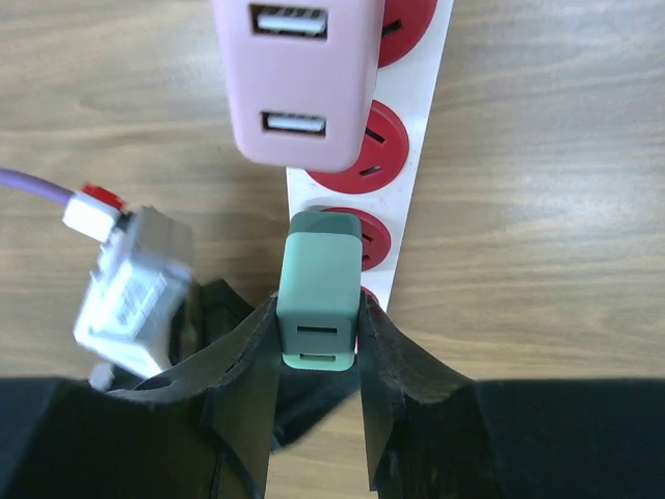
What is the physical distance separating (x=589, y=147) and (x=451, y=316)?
0.373ft

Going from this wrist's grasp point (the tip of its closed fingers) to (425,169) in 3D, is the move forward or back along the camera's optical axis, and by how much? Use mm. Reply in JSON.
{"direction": "forward", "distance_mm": 56}

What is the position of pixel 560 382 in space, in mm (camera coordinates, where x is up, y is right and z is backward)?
(-11, 19, -34)

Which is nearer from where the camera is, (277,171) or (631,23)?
(631,23)

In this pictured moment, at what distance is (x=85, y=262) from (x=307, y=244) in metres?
0.228

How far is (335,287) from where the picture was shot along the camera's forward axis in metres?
0.131

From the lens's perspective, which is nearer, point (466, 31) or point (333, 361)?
point (333, 361)

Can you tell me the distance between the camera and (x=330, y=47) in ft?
0.257

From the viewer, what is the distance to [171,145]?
0.765 feet

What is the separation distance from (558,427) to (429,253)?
0.199 meters

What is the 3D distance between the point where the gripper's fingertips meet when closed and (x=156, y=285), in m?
0.062

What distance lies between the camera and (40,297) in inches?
12.86

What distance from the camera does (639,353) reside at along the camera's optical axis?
22.5cm

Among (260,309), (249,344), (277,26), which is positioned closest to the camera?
(277,26)

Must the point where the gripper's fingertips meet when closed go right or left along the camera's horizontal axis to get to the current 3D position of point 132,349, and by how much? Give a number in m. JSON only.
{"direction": "left", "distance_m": 0.074}

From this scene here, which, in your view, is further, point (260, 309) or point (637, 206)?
point (637, 206)

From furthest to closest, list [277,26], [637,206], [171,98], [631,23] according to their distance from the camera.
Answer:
[171,98] > [637,206] > [631,23] > [277,26]

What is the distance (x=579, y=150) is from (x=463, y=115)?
0.177 feet

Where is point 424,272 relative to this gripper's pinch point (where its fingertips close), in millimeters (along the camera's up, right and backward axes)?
(8, 56, -84)

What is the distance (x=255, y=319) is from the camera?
0.388 ft

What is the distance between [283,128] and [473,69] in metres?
0.124

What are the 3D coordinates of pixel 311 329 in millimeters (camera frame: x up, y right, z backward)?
(-25, -8, -133)

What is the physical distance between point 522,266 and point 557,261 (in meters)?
0.017

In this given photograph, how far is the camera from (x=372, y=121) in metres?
0.131

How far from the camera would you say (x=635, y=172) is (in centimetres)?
18.3

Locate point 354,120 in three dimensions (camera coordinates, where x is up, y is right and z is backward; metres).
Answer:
(0.029, 0.004, -0.090)

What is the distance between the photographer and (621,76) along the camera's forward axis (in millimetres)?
168
